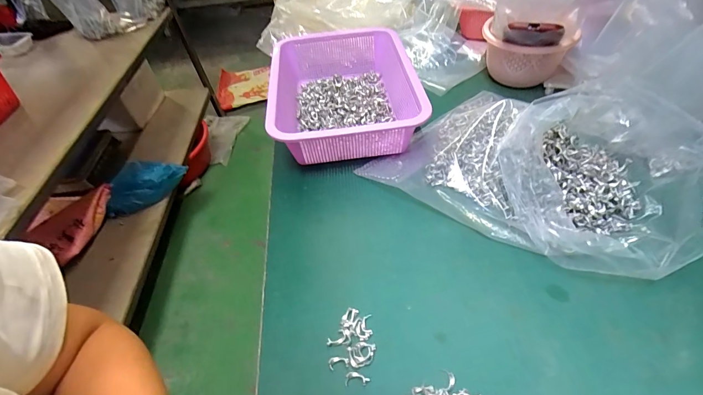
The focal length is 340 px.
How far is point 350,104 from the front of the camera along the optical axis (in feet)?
1.854

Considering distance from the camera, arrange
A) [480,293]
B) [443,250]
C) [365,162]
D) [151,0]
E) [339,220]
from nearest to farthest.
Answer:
[480,293]
[443,250]
[339,220]
[365,162]
[151,0]

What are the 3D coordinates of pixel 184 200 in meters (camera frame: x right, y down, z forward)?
(-0.700, 0.013, 1.431)

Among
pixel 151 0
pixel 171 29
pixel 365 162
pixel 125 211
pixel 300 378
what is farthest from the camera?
pixel 171 29

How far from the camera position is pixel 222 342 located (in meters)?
1.108

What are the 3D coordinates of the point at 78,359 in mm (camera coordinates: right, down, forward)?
(-216, 128, 270)

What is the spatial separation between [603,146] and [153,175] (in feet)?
4.004

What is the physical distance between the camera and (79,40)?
1.210 metres

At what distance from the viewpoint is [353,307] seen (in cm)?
35.9

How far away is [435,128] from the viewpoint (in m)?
0.536

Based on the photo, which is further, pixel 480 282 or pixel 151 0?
pixel 151 0

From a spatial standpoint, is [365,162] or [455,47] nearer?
[365,162]

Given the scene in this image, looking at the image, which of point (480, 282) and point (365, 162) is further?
point (365, 162)

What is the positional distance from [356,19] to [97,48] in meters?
1.022

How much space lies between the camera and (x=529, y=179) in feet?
1.340

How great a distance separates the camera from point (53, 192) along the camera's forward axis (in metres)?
1.168

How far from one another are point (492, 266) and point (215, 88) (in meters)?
1.892

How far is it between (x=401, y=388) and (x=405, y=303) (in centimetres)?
8.2

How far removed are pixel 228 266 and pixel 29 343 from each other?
3.416 feet

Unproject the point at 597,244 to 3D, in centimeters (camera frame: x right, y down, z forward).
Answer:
(27.7, 5.3, 38.4)

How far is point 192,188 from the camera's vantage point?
1472 mm

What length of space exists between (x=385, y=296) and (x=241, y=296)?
2.912 ft

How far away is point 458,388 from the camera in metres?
0.303
